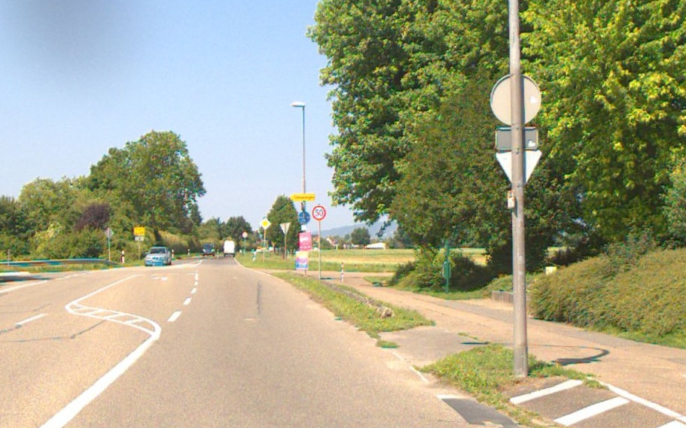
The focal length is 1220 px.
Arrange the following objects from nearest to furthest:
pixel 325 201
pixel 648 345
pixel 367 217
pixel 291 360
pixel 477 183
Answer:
1. pixel 291 360
2. pixel 648 345
3. pixel 477 183
4. pixel 325 201
5. pixel 367 217

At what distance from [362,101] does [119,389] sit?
40.0 meters

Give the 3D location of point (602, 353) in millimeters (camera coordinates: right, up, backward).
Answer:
(3660, -1881, -17337)

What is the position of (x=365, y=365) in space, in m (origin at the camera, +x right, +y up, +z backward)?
(0.29, -1.87, -15.76)

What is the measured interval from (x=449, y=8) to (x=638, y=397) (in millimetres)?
38497

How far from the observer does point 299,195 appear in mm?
58590

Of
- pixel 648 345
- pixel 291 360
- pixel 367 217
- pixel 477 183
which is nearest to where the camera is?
pixel 291 360

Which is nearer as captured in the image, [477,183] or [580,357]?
[580,357]

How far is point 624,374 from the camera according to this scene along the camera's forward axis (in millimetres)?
14466

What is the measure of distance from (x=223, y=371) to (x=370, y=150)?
122ft

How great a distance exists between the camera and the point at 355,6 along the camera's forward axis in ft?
172

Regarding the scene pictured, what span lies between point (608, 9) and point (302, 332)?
20.3 m

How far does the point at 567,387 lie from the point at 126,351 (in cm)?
665

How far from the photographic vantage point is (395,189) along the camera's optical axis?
4528 centimetres

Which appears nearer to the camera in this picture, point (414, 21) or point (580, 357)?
point (580, 357)

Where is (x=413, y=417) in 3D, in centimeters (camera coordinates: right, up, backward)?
(66, -182, -1146)

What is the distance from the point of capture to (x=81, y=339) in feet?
63.4

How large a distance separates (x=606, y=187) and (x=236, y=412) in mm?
29561

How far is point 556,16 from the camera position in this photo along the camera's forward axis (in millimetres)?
40859

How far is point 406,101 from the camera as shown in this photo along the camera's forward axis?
162ft

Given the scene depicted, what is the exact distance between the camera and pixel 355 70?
52.4 m

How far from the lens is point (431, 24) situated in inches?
1916

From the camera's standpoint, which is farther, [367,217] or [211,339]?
[367,217]
